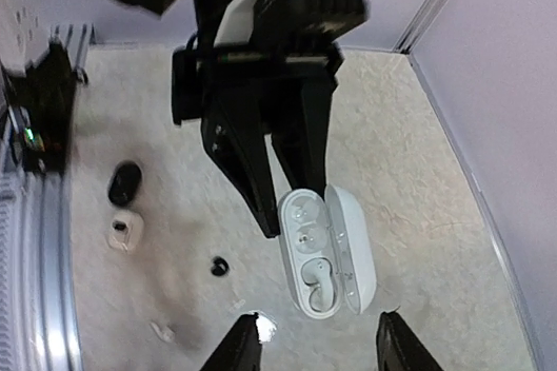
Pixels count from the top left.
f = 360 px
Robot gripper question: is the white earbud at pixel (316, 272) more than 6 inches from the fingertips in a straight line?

no

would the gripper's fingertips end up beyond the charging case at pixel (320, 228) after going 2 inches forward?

no

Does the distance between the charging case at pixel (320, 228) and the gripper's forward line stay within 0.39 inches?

no

